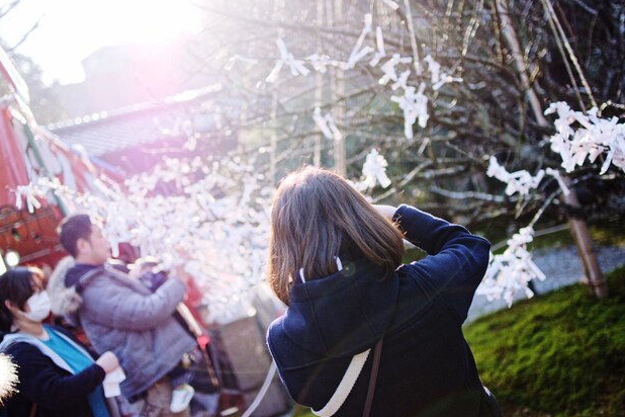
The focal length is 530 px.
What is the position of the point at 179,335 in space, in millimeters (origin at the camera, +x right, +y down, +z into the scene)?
(-800, 763, 3169)

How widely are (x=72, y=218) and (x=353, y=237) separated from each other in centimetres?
213

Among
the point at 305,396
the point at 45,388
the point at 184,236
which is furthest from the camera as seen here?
the point at 184,236

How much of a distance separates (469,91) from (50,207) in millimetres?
3140

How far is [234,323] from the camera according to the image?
4.41 meters

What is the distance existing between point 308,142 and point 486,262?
176 inches

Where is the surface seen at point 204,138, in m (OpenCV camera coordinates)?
(-1.03, -0.68, 5.06)

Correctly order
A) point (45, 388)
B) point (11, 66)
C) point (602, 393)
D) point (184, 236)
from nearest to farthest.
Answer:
point (45, 388), point (602, 393), point (11, 66), point (184, 236)

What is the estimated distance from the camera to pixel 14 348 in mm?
2363

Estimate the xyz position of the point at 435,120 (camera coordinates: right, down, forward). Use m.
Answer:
(0.81, -0.58, 3.49)

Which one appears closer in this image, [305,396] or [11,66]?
[305,396]

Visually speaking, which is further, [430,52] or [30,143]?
[30,143]

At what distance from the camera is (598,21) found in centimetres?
401

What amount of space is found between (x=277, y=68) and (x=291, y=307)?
5.19 ft

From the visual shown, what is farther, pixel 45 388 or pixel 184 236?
pixel 184 236

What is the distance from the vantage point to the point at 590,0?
3.71m

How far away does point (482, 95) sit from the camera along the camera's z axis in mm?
4197

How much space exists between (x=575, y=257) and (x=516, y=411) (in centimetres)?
253

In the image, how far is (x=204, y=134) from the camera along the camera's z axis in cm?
512

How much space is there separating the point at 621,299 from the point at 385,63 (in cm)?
223

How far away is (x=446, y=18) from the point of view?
3.09 meters

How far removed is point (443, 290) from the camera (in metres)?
1.43

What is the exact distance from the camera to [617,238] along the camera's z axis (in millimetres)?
4857
